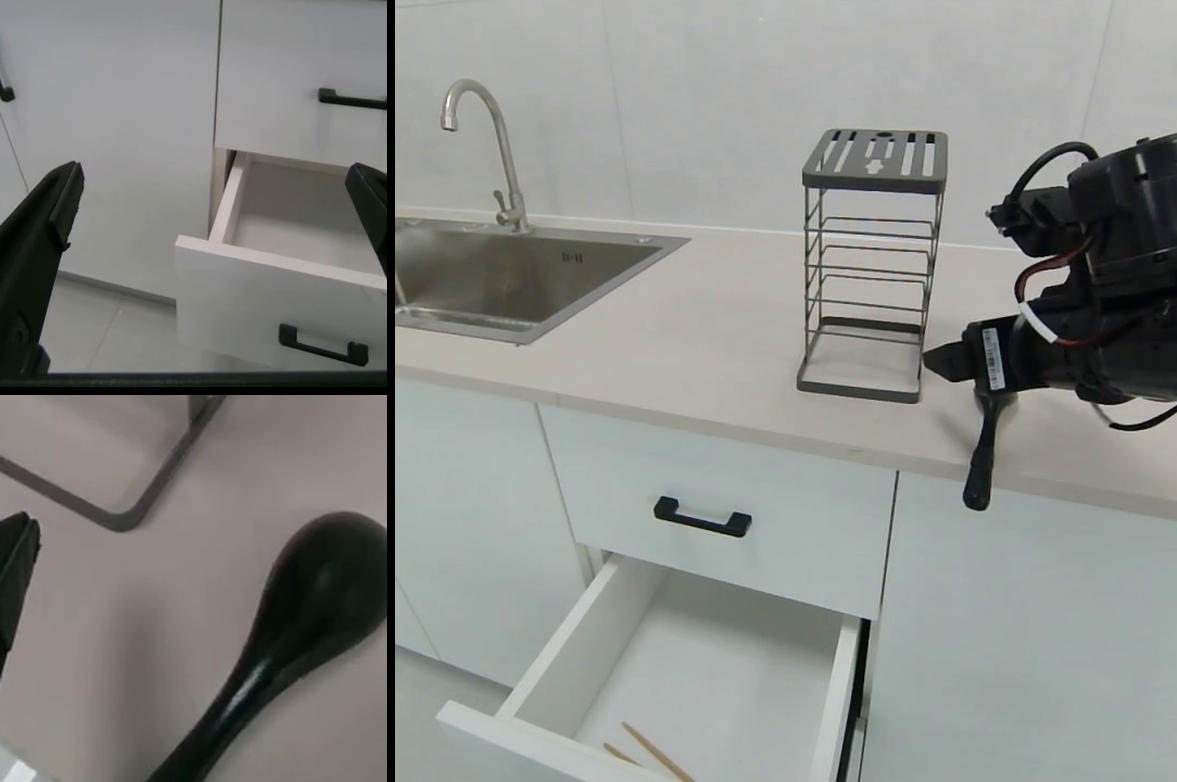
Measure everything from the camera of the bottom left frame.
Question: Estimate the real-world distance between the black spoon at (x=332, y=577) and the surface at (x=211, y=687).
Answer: Approximately 4.6 cm.

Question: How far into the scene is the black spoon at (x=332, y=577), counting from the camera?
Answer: Approximately 14.5 cm.

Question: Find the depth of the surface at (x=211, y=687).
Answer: Approximately 16.1 cm.

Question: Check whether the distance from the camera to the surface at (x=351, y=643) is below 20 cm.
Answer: Yes.

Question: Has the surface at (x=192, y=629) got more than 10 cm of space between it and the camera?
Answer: Yes.

